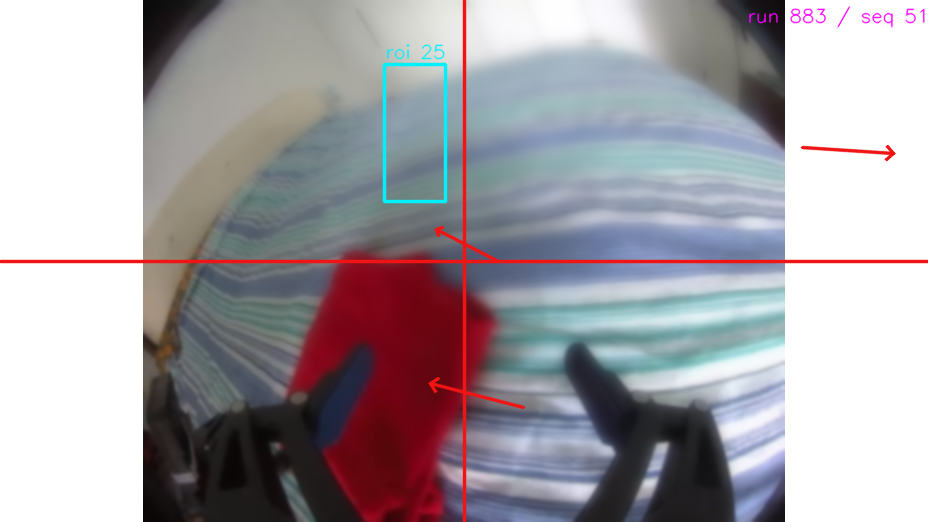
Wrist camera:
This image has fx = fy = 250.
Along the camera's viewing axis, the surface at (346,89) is 139.2 cm out.
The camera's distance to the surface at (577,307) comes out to 14.9 cm.
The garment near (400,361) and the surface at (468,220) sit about 14.6 cm from each other.
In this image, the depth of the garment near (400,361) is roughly 16.0 cm.
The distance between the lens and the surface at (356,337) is 17.9 cm.
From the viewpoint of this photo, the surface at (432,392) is 14.5 cm away.
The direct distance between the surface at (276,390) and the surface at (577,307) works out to 34.8 cm.
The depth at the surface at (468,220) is 24.0 cm.
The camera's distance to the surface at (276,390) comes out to 21.9 cm.
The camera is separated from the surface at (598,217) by 17.9 cm.
